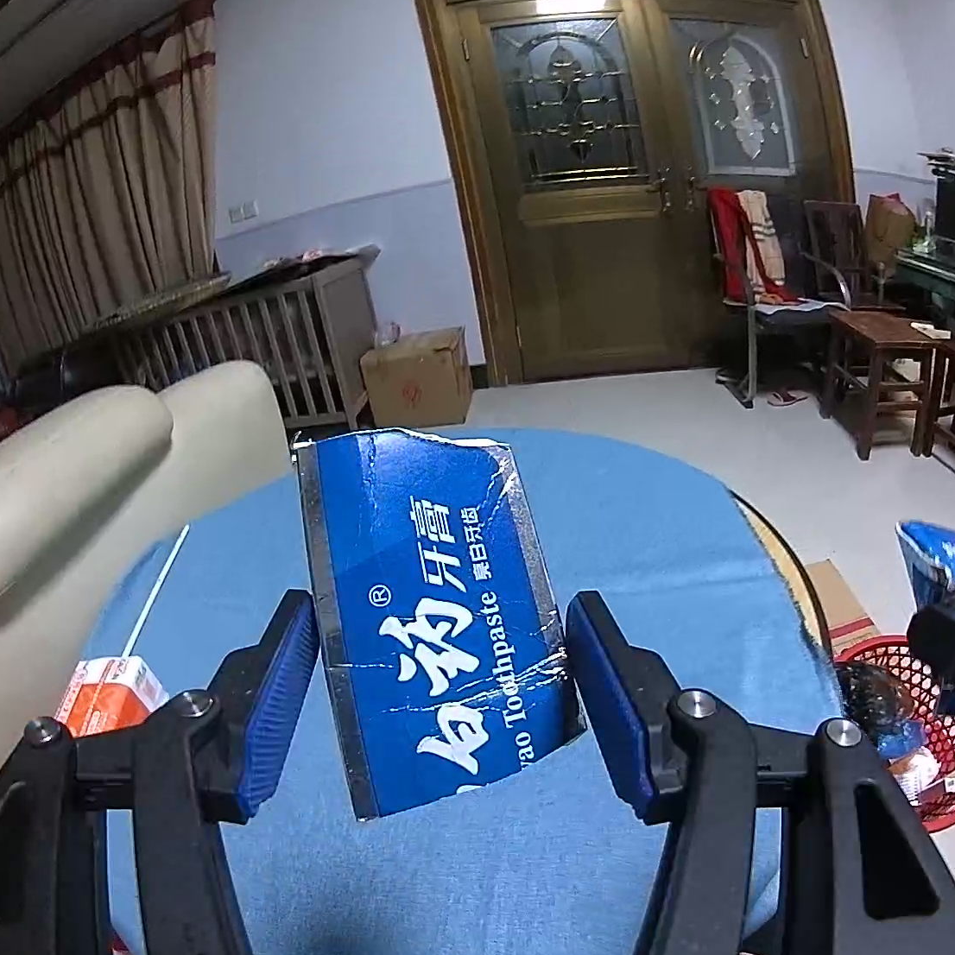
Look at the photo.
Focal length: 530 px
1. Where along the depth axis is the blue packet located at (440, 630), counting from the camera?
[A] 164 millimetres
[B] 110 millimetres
B
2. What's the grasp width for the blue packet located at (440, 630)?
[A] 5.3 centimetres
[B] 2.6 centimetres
A
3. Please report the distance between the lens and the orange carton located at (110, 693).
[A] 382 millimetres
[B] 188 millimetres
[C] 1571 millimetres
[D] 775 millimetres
A
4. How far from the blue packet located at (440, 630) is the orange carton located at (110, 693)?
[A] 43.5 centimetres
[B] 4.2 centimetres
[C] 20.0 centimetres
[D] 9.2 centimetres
A
